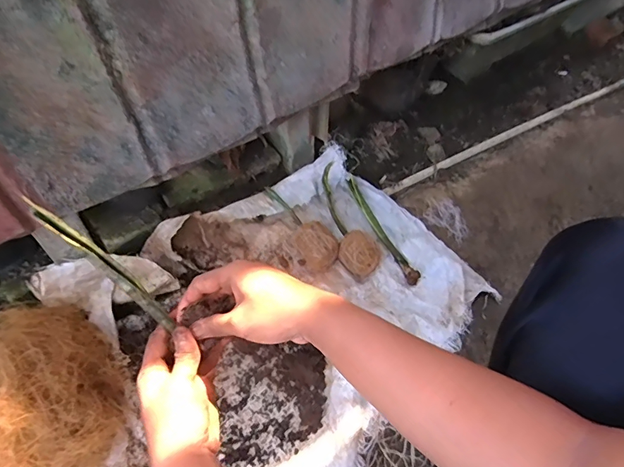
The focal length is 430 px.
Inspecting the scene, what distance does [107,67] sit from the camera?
557mm

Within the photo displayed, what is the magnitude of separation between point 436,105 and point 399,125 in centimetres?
14.3

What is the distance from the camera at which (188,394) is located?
386mm

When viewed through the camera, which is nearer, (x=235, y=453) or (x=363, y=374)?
(x=363, y=374)

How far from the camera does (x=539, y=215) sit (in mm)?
983

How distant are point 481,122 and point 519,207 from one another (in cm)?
29.9

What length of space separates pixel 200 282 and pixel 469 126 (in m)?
0.984

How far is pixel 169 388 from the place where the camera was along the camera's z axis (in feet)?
1.278

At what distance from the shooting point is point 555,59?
1.259 metres

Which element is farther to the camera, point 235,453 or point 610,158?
point 610,158

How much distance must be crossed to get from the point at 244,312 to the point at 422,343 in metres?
0.164

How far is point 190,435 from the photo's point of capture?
372mm

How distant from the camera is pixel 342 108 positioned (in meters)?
1.071

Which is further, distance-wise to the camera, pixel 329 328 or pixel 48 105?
pixel 48 105

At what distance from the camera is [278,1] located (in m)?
0.659

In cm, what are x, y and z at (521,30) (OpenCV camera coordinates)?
(56.3, -54.1, 120.4)

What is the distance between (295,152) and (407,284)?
387 mm

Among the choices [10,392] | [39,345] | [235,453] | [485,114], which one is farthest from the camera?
[485,114]

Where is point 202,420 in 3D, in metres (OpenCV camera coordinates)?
(-0.100, 0.171, 0.381)

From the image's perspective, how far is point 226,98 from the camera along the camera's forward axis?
2.277ft

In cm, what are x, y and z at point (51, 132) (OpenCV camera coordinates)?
(-33.6, -12.9, 57.1)

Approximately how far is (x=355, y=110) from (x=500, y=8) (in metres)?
0.368

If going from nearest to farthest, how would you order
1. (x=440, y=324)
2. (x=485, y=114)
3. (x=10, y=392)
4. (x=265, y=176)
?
(x=10, y=392) → (x=440, y=324) → (x=265, y=176) → (x=485, y=114)
